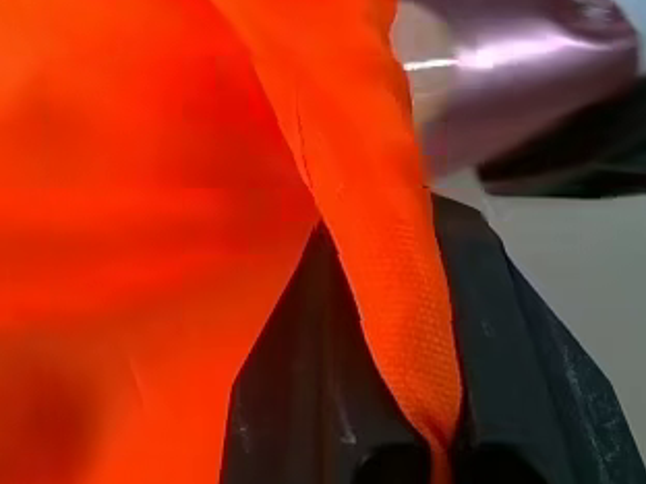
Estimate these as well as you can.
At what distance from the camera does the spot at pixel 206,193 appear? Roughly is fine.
About 11 cm from the camera.
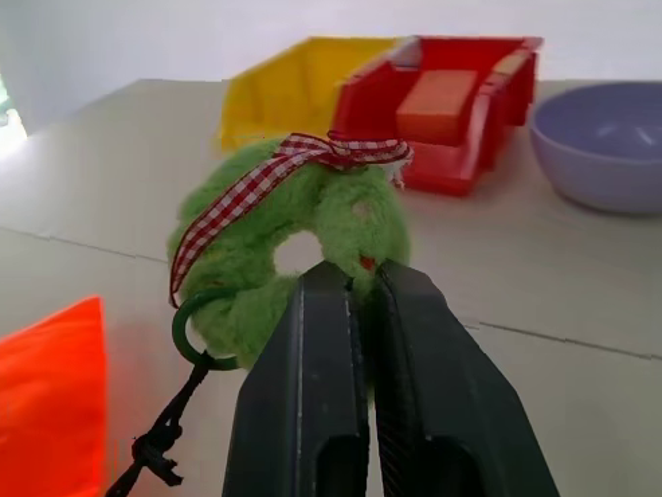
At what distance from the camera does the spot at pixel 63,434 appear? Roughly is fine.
About 26 cm from the camera.
